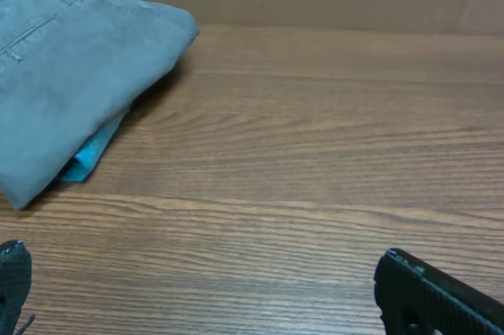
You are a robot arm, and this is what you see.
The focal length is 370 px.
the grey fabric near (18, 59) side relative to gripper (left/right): left
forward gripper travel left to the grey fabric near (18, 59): 26.4 cm
